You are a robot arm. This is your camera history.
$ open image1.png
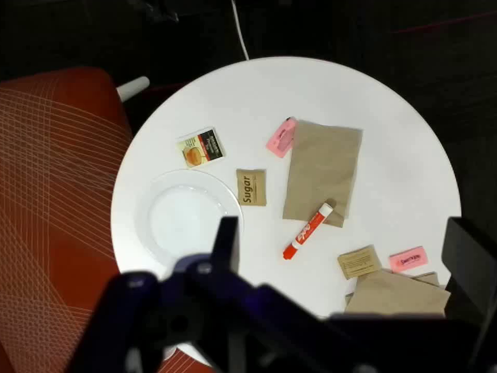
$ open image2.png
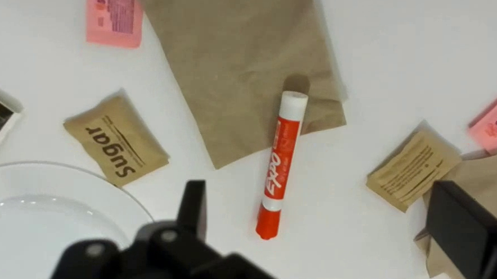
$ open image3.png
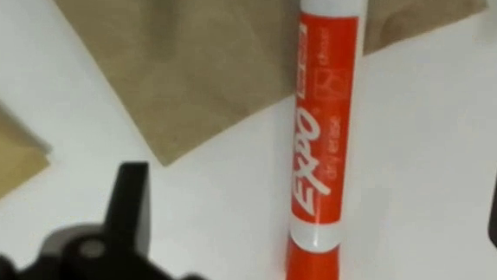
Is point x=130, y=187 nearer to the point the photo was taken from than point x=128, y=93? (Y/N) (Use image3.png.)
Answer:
Y
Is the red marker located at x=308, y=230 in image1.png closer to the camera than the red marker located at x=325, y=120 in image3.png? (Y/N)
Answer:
N
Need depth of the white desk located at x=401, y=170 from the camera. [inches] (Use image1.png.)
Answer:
24 inches
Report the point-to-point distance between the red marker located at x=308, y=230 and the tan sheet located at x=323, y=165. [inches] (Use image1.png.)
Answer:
4 inches
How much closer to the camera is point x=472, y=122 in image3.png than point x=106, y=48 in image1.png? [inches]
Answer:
43 inches
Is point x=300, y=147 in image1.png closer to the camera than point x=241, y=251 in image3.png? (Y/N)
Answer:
N
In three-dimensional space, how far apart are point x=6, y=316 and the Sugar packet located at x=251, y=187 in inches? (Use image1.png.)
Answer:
33 inches
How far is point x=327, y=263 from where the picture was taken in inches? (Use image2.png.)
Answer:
14 inches
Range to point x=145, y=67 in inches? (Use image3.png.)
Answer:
7 inches
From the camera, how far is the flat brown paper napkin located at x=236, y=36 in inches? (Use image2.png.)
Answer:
11 inches
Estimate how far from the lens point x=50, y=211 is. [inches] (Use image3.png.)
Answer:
8 inches
